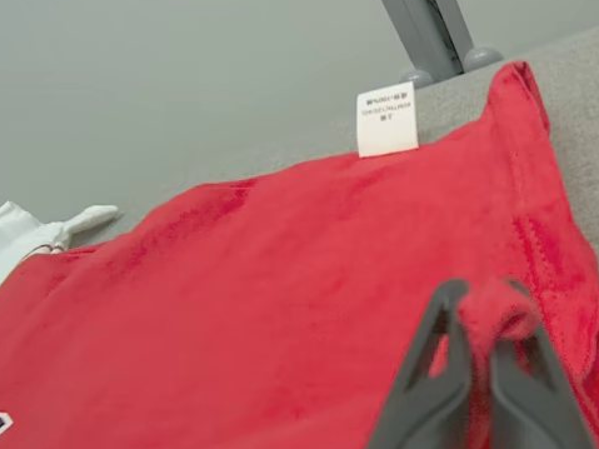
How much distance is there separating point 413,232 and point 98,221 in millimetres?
223

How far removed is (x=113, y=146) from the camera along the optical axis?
2.501ft

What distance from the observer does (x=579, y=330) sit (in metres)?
0.132

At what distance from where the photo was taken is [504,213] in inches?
6.99

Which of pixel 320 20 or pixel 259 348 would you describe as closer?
pixel 259 348

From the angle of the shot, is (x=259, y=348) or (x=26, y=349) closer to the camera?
(x=259, y=348)

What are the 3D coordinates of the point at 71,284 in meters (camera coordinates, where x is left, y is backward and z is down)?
(0.091, -0.292, 0.026)

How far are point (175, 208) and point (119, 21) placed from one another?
1.404 feet

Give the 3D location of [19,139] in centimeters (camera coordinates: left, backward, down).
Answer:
(29.4, -78.8, -9.1)

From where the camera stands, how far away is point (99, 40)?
2.223 ft

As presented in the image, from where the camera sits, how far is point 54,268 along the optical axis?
318 mm

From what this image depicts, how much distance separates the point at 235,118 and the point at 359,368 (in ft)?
1.811

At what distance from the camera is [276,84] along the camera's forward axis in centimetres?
65.9

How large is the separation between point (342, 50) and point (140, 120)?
0.781ft

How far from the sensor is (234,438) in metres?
0.177

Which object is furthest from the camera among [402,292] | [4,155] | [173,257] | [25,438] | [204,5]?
[4,155]

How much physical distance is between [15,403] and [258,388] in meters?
0.110

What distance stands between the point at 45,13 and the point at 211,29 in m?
0.155

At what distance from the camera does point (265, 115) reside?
2.250 feet

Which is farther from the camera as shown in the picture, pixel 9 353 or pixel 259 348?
pixel 9 353

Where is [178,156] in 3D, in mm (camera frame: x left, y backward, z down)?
(126, -748, -73)

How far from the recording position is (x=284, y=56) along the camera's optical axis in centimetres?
63.9

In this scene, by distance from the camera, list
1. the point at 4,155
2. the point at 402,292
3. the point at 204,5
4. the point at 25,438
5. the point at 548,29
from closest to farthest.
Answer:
the point at 402,292
the point at 25,438
the point at 548,29
the point at 204,5
the point at 4,155
